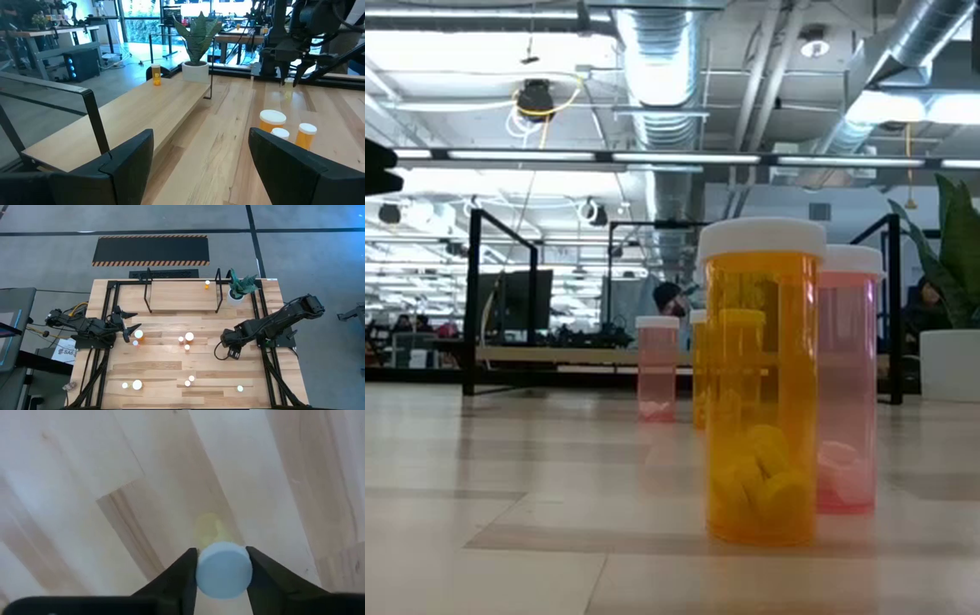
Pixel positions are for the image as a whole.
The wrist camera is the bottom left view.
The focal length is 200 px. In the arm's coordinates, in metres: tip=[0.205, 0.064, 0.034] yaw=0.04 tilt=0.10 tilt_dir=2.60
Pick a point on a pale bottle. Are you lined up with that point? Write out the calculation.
Pale bottle: at (223, 569)
Spot straight below the gripper: (218, 555)
Gap right in the image ≈ 0.002 m
Gap up in the image ≈ 0.006 m (as if seen from straight overhead; perspective puts the point's pixel below the landing spot)
Image right, in the arm's axes = (cos(yaw), sin(yaw)) = (cos(0.04), sin(0.04)) = (0.999, 0.040)
Image up, in the arm's axes = (-sin(yaw), cos(yaw)) = (-0.040, 0.999)
Move = gap right × image right + gap up × image up = 0.002 × (0.999, 0.040) + 0.006 × (-0.040, 0.999) = (0.002, 0.006) m
Goal = tip + move = (0.205, 0.064) + (0.002, 0.006) = (0.207, 0.070) m
Distance to move = √(0.002² + 0.006²) = 0.006 m
Lined up (within 0.02 m)? 0.006 < 0.02, so yes
